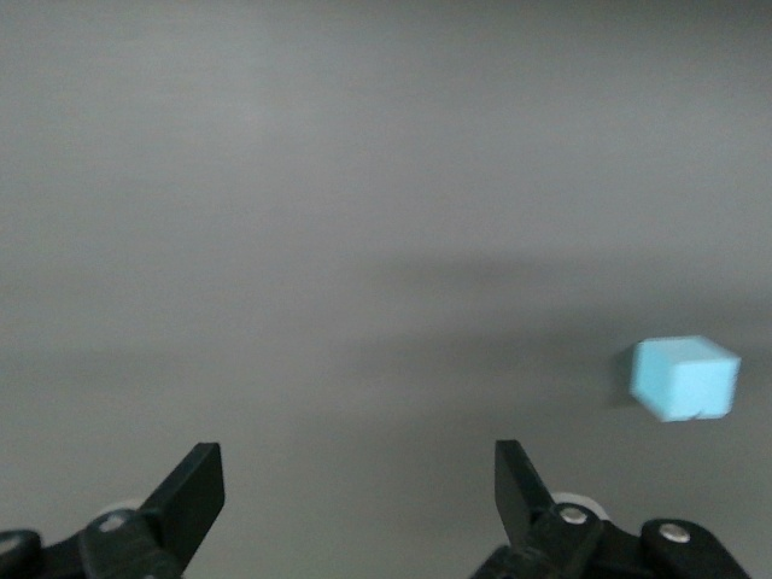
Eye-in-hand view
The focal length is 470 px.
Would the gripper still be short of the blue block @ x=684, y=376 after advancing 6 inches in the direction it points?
Yes.
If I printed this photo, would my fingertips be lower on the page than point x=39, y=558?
No.
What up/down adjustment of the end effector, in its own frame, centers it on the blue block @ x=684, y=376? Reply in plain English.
It's 1.5 inches down in the gripper's frame.
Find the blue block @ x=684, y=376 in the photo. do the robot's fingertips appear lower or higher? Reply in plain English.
The robot's fingertips are lower in the photo.
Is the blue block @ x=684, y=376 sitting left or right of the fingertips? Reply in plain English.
Looks like right.
